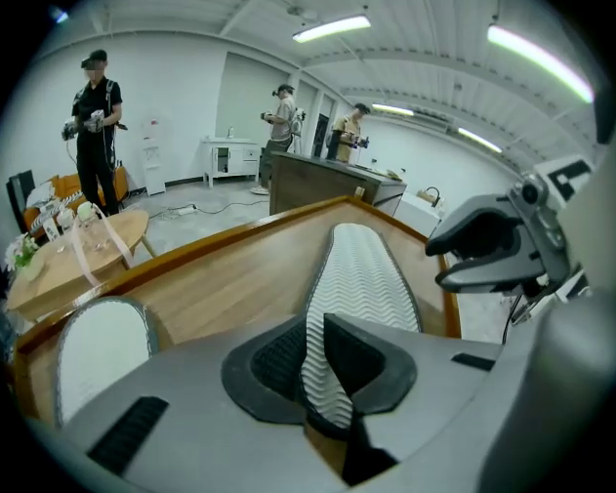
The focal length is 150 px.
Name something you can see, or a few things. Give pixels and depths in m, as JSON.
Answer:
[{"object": "dark counter", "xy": [324, 181], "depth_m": 0.467}, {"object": "slipper", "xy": [362, 275], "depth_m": 0.145}]

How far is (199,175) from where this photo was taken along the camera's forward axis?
2248 mm

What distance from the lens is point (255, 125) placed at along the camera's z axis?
2.500 metres

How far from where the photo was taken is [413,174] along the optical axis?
3737 mm

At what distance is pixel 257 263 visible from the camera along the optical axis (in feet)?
0.530

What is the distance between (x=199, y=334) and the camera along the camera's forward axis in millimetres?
91

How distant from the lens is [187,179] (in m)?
2.123

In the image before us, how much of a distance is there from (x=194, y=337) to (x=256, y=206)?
6.334 ft

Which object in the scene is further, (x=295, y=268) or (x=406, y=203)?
(x=406, y=203)

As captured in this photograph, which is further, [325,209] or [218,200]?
[218,200]

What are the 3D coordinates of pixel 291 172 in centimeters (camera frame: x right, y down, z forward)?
(-6.7, -29.3, 54.6)

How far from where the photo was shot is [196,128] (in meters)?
1.742

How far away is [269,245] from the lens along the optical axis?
0.616ft

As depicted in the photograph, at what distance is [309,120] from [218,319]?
4.743 m

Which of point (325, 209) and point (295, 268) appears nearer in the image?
point (295, 268)

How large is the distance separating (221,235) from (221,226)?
1406 mm

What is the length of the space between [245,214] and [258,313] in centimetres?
169.6

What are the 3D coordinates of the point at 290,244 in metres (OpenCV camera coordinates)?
(-0.024, -0.003, 0.200)
